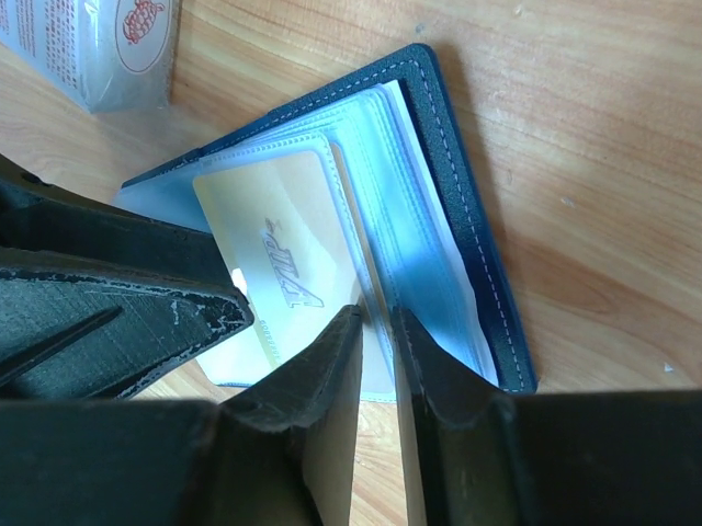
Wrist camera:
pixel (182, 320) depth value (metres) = 0.141
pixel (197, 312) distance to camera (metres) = 0.141
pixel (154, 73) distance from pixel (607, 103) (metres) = 0.143
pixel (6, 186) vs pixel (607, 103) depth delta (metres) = 0.055
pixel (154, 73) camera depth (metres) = 0.165
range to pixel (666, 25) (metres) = 0.088
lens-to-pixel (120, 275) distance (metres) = 0.134
